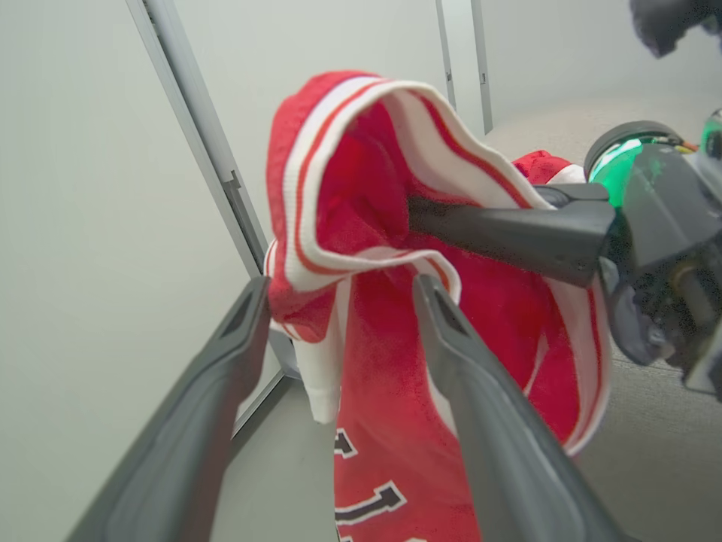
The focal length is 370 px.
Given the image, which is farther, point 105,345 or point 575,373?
point 105,345

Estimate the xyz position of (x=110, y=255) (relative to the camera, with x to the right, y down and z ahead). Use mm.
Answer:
(-356, -22, 511)

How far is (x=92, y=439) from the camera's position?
51.3 cm

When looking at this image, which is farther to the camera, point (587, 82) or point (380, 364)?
point (587, 82)

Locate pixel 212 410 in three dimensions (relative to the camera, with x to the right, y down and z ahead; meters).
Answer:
(-0.028, 0.026, 0.069)

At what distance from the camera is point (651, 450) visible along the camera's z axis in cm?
31.4

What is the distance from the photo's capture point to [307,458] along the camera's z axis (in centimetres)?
69.6

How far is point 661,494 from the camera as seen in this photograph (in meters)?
0.33

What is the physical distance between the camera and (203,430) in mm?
65

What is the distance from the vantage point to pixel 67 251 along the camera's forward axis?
466mm

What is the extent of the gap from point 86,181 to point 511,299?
553 mm

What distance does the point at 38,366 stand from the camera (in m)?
0.45

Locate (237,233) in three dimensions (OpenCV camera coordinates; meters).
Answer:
(-0.234, -0.072, 0.690)

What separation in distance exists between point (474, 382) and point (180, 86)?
67.1 centimetres

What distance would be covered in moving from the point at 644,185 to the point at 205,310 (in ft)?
2.14

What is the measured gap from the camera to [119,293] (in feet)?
1.72

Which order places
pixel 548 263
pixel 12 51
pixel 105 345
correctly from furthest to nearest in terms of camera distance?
pixel 105 345 → pixel 12 51 → pixel 548 263

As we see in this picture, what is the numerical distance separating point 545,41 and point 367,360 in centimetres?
135.7

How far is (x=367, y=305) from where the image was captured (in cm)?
14.0

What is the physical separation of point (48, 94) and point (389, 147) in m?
0.53

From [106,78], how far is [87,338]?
0.36m

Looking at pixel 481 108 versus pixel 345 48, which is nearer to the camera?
pixel 345 48

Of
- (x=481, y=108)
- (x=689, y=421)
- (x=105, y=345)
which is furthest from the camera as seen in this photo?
(x=481, y=108)
